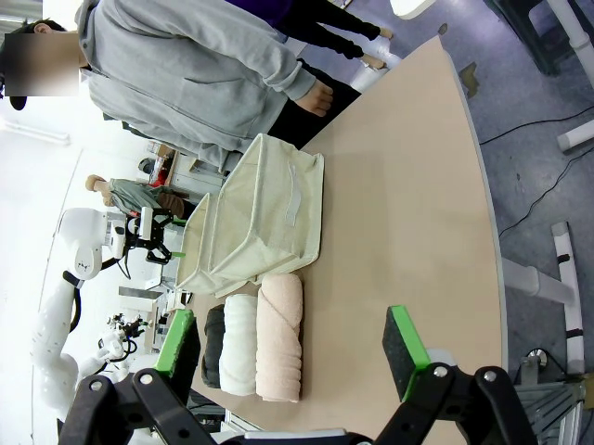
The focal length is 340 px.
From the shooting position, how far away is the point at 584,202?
834 millimetres

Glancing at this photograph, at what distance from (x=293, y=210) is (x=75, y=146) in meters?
6.265

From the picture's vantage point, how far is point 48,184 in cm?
453.9

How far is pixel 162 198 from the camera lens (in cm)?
267.8

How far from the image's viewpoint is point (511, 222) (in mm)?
1085

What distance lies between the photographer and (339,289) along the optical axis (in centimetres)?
50.2

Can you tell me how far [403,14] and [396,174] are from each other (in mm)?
334

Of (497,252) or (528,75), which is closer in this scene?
(497,252)

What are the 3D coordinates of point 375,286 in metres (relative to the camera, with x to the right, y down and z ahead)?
(0.103, 0.076, 0.436)

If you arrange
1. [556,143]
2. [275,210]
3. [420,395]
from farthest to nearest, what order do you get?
[556,143]
[275,210]
[420,395]

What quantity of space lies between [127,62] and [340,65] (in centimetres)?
200.5

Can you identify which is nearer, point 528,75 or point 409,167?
point 409,167

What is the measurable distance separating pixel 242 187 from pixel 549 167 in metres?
1.079

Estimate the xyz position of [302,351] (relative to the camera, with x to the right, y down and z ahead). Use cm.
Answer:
(0.7, 20.7, 54.3)

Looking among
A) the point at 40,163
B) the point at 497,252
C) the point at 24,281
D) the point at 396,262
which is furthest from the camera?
the point at 40,163

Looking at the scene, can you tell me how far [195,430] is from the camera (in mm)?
74

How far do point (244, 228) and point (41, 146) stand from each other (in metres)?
6.129

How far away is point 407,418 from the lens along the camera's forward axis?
76 mm

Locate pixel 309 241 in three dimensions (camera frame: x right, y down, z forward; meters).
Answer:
(0.020, 0.020, 0.572)

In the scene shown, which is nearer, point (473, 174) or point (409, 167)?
point (473, 174)

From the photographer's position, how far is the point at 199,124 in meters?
0.776

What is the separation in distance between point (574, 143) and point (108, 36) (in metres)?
1.416

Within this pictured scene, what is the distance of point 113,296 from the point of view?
450.4 cm
